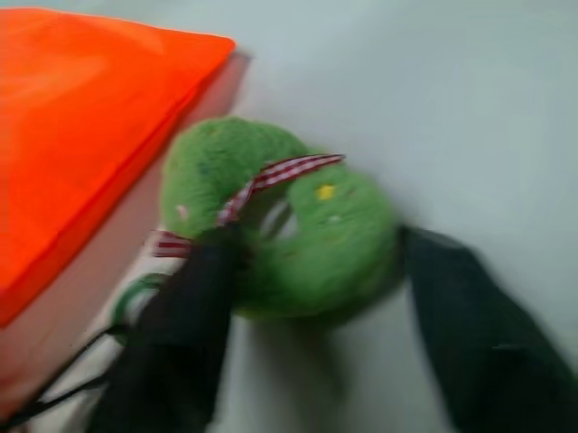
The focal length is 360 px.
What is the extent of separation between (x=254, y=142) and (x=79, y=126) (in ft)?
0.253

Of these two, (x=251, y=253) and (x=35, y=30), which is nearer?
(x=251, y=253)

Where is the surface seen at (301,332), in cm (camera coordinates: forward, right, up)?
(9.3, 0.4, -3.0)

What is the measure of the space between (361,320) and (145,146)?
0.103 m

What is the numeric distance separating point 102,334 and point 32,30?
0.520 ft

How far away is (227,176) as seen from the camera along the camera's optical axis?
0.110m

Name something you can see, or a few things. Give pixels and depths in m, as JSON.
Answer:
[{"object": "round green tag", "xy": [298, 234], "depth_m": 0.098}]

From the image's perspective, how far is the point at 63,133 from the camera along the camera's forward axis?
13.8 cm

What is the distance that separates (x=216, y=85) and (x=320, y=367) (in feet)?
0.415

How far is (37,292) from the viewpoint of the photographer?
12.3 cm

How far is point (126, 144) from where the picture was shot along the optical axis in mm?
136

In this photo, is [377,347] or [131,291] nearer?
[377,347]

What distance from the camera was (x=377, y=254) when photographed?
0.301 feet

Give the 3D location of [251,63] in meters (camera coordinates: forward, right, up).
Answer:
(0.163, -0.015, 0.070)

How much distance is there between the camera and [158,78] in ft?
0.501

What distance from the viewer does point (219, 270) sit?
76 millimetres

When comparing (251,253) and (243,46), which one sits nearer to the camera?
(251,253)

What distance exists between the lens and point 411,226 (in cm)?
9.5
